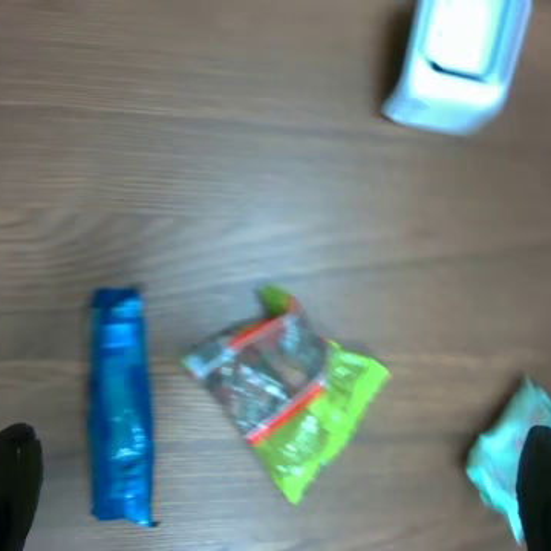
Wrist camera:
Q1. Which way do you tap the blue packet at x=120, y=423, left or right in this view, to open the gap between it and the green packet at x=293, y=384?
1: left 2: right
A1. 1: left

Q2. Which edge should a side-to-side scan start from, left or right, if the blue packet at x=120, y=423 is meant to come after the green packet at x=293, y=384?
1: left 2: right
A2. 2: right

